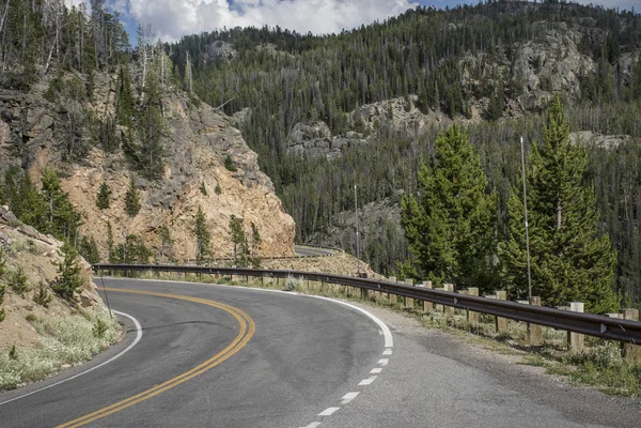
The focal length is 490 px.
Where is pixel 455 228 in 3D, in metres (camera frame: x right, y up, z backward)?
(9.09, -0.97, -32.97)

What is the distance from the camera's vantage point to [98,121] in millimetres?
53750

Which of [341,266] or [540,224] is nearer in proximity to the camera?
[540,224]

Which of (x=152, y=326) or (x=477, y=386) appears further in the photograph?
(x=152, y=326)

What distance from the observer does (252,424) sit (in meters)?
5.38

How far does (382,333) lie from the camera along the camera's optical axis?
11250mm

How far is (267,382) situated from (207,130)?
64.5 m

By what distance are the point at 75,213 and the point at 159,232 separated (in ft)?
27.6

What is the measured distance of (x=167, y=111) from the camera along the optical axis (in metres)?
62.2

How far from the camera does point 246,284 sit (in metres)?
26.9

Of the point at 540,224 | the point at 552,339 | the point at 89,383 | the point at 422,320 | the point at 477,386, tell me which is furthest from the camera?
the point at 540,224

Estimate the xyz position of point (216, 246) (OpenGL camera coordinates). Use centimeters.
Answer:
(-1179, -369, -5547)

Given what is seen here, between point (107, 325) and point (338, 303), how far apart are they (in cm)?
755

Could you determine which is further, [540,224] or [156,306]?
[540,224]

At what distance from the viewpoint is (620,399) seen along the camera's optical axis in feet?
19.4

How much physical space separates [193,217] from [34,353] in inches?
1749

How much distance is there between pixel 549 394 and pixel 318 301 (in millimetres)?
12427

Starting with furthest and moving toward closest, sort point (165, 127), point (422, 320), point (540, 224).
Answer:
1. point (165, 127)
2. point (540, 224)
3. point (422, 320)

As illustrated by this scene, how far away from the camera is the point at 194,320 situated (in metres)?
15.2

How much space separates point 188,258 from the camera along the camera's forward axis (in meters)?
51.3

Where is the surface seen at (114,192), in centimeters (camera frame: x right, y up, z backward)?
(-2075, 221, -4947)

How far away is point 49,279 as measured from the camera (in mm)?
15016

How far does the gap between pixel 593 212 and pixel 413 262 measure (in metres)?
12.3
